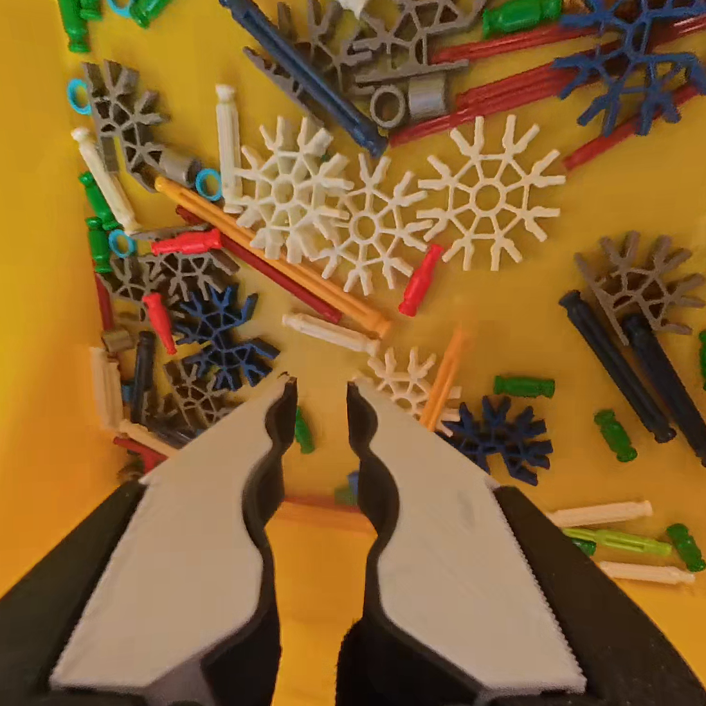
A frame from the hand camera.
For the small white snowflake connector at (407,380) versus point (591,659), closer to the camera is point (591,659).
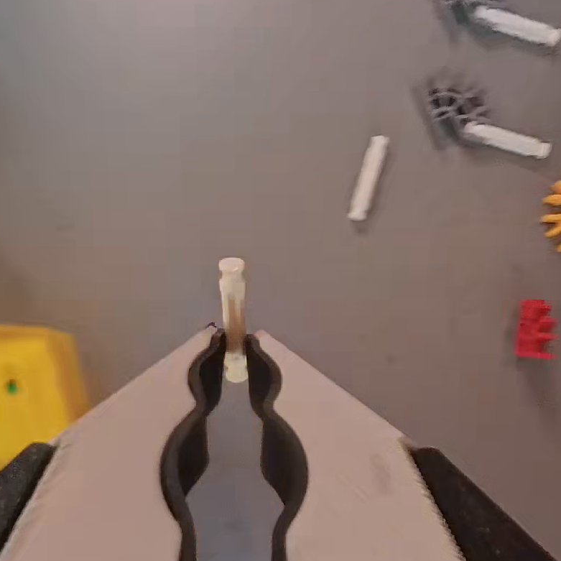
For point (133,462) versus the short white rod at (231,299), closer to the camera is point (133,462).
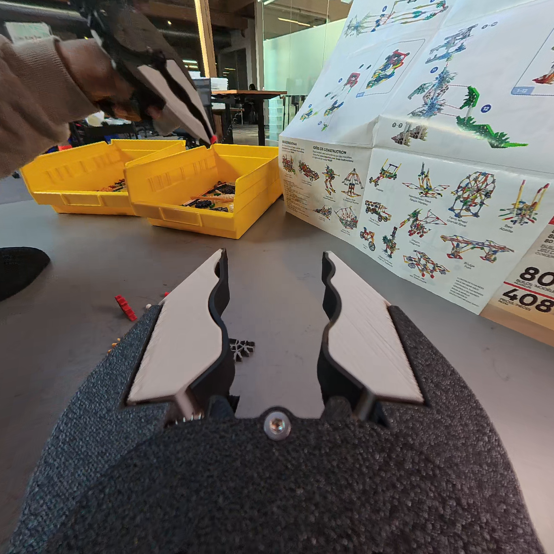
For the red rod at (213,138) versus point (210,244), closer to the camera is the red rod at (213,138).
